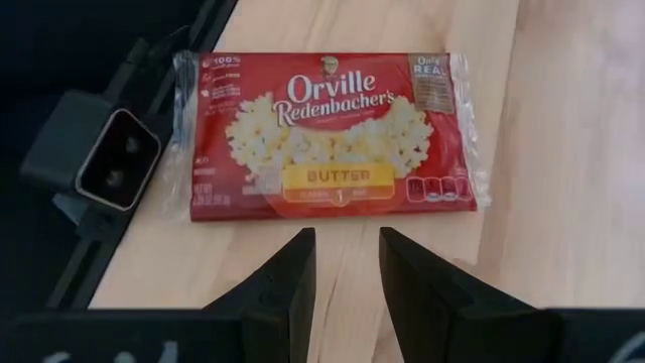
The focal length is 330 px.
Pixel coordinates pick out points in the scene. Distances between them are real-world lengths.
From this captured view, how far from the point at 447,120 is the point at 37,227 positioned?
0.789ft

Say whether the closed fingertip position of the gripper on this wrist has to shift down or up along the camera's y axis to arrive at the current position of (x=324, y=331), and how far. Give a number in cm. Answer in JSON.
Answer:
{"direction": "down", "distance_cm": 6.0}

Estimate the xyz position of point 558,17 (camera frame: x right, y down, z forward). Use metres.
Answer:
(0.181, -0.125, 0.243)

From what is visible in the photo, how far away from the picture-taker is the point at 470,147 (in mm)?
206

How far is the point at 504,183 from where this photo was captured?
0.203 meters

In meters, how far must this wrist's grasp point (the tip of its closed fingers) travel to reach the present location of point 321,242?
0.078

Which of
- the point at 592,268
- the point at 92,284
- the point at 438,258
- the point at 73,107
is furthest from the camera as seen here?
the point at 592,268

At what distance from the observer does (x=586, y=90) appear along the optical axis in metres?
0.227

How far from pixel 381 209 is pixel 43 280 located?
0.594 feet

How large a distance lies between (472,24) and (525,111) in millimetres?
75

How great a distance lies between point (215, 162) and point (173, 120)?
44 millimetres

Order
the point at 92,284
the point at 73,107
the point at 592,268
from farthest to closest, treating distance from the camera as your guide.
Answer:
the point at 592,268, the point at 92,284, the point at 73,107

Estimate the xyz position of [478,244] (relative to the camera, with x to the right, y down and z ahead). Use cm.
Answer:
(9.4, 3.6, 19.1)

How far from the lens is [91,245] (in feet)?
0.569

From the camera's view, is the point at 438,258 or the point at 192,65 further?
the point at 192,65

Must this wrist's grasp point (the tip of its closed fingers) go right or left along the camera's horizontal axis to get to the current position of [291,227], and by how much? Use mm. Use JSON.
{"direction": "left", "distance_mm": 26}

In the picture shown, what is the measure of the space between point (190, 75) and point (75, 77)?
77 mm

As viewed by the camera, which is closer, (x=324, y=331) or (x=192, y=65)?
(x=324, y=331)

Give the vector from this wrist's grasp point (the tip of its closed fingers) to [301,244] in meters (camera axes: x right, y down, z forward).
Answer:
(-0.015, -0.002, -0.020)

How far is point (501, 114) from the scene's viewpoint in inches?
8.53

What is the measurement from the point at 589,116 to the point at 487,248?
12.4 cm

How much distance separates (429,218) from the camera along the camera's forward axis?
7.63 inches

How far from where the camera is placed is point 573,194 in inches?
8.06

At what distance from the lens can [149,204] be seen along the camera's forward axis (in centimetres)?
18.3

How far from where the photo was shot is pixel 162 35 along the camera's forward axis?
0.700 feet

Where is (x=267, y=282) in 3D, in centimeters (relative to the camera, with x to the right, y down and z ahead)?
(-1.1, 2.0, 6.7)
